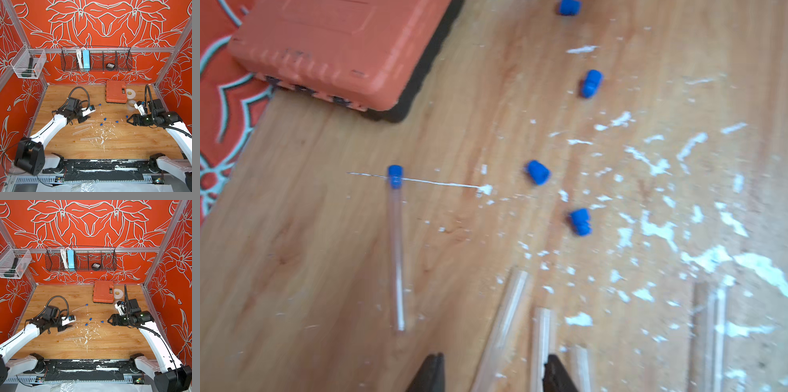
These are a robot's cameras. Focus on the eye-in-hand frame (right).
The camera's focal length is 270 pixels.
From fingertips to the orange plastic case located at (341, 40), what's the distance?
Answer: Something like 35.1 centimeters.
